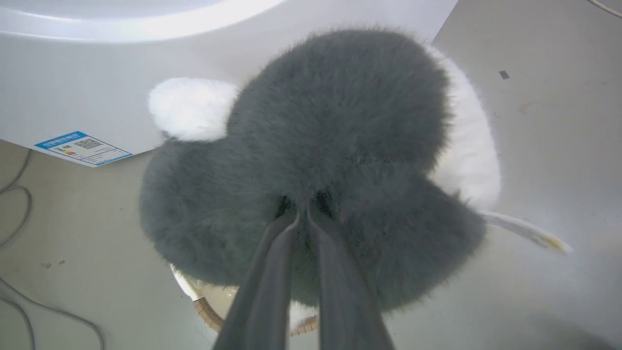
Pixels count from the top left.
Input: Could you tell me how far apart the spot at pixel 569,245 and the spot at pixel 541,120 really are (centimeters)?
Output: 23.8 cm.
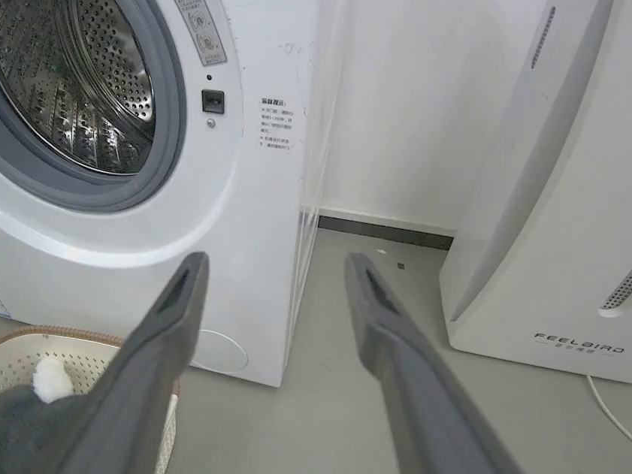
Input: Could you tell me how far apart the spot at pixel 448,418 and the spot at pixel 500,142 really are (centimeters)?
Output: 65.5 cm.
